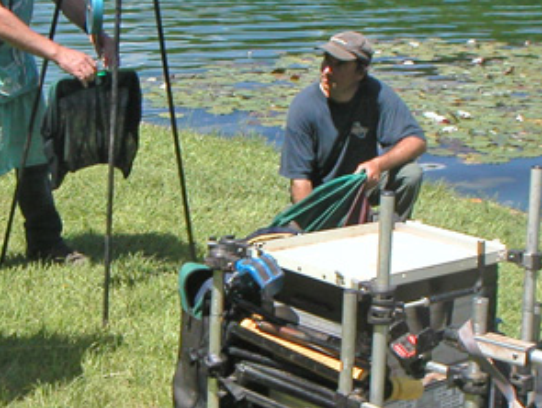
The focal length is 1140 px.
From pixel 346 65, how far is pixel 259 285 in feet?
7.28

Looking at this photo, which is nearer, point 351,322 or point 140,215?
point 351,322

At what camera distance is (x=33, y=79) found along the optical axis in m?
5.94

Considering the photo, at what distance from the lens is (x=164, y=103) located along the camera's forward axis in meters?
12.8

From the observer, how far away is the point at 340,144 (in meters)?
5.47

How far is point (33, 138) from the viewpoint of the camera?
5.92 m

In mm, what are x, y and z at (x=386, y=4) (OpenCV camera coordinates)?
(2223, -3840, 22073)

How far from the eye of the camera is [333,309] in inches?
127

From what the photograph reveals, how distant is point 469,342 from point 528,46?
14177mm

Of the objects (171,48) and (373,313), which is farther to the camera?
(171,48)

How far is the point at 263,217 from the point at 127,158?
1597 millimetres

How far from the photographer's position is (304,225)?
164 inches

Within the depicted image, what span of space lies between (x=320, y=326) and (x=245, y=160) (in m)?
5.79

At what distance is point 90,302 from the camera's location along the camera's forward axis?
548 cm

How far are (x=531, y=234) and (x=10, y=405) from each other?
2.16 m

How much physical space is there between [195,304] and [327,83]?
205 centimetres

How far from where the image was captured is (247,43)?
1703 centimetres

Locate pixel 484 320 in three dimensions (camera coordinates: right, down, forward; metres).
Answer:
(0.51, 0.28, 2.76)

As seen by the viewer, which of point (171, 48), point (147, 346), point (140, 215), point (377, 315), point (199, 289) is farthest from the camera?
point (171, 48)

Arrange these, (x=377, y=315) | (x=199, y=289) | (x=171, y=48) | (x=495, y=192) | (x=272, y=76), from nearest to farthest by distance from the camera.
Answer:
(x=377, y=315) → (x=199, y=289) → (x=495, y=192) → (x=272, y=76) → (x=171, y=48)

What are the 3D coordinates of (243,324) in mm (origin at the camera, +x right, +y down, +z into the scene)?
(-83, 361, 3403)

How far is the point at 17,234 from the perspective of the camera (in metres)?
6.67

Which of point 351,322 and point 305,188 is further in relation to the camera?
point 305,188
